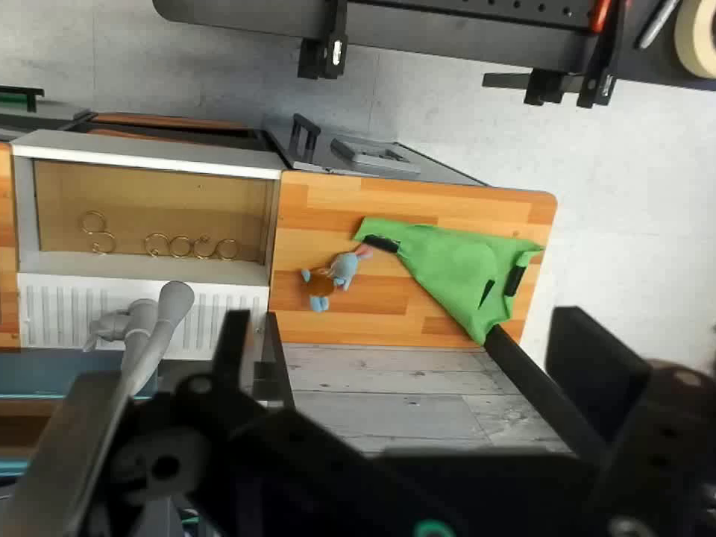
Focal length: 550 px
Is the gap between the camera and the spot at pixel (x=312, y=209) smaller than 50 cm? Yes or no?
no
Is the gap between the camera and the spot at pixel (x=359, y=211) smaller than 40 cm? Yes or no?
no
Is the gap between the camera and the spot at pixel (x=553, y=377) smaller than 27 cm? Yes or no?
yes
